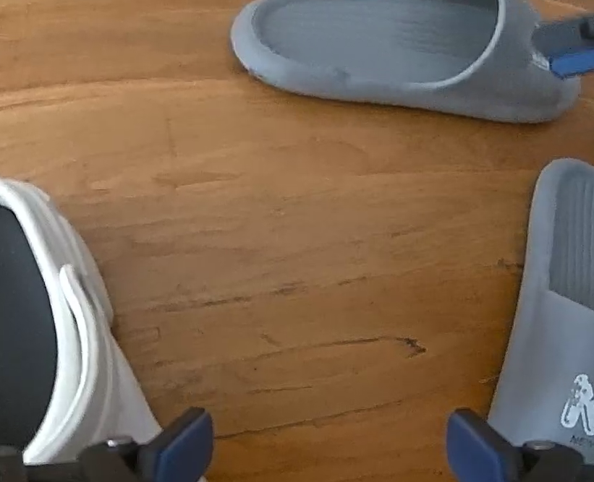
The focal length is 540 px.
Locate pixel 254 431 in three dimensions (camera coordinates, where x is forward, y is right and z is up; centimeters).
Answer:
(23.8, -2.1, -8.8)

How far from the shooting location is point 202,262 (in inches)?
10.46

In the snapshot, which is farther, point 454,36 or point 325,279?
point 454,36

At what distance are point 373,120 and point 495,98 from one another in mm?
85

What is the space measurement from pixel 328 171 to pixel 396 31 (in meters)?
0.115

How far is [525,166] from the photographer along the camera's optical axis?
13.41 inches

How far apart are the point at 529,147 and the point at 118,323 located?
0.290m

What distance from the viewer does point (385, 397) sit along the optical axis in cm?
25.7

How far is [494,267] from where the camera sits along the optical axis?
0.991 feet

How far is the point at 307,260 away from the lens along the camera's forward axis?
278 mm

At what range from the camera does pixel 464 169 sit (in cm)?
32.5

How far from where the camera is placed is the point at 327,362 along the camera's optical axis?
258 mm

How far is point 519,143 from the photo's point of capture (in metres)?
0.349

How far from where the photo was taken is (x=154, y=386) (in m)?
0.237

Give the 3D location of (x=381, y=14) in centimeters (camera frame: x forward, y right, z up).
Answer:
(33.6, 5.4, 15.4)

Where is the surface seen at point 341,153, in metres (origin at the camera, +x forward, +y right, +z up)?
(0.309, 0.025, 0.051)

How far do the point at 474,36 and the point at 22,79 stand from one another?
0.978 feet

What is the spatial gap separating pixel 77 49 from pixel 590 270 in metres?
0.351

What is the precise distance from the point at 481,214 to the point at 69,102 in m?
0.256
